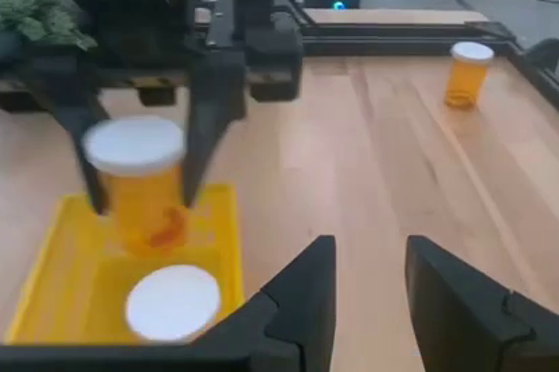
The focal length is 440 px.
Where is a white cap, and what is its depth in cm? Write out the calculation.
Position in the image: (175, 298)
Opposite edges: (126, 303), (219, 303)
Size in the image = 219 − 126 = 93 px
Real size ≈ 4.5 cm
Depth = focal length × real size / size in the image = 440 × 4.5 / 93 = 21.3 cm
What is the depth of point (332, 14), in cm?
70.6
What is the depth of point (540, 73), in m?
0.56
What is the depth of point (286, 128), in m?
0.46
